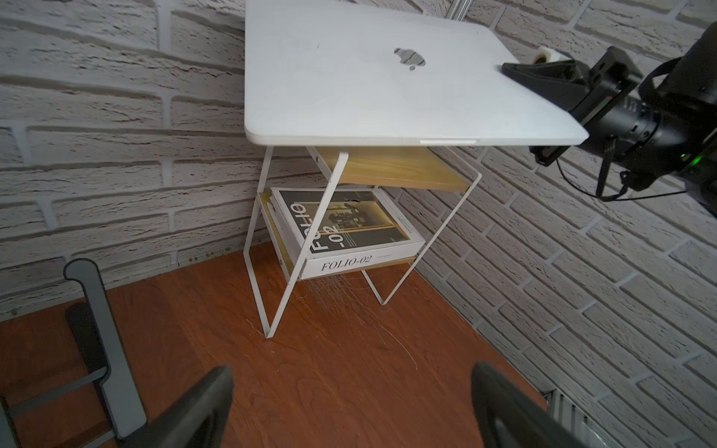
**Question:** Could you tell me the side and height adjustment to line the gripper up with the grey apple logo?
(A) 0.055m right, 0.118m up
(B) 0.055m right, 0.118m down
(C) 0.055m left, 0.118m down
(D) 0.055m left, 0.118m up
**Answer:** (A)

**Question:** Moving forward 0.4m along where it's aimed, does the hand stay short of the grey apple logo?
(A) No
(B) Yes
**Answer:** (A)

